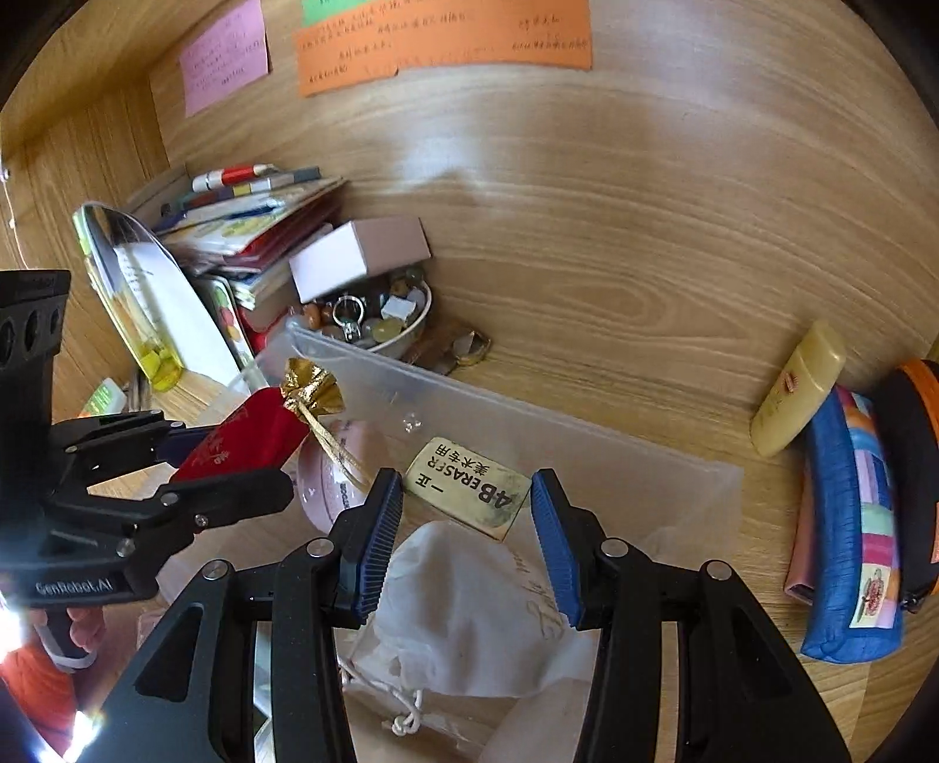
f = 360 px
Operator: how far the yellowed eraser near [467, 488] from the white cloth bag near [470, 593]
I need it in cm.
Robot: 3.6 centimetres
Operator: What would the yellowed eraser measure tip to tip? I need it in cm.
Robot: 4.0 centimetres
Operator: The box and the yellowed eraser: which one is nearer to the camera?
Robot: the yellowed eraser
